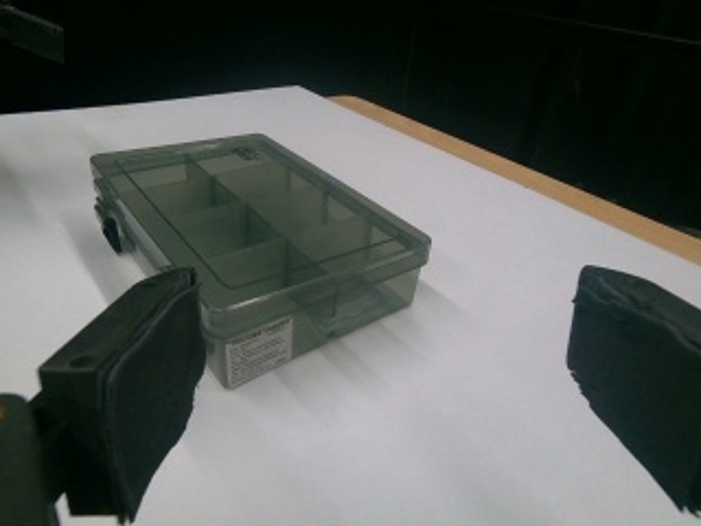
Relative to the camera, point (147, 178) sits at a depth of 34.3 centimetres.
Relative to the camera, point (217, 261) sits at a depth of 24.1 centimetres.
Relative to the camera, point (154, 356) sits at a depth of 7.1 centimetres.
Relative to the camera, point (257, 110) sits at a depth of 59.2 centimetres.
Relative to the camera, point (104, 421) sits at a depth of 6.0 centimetres.
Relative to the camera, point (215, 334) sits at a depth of 20.4 centimetres.
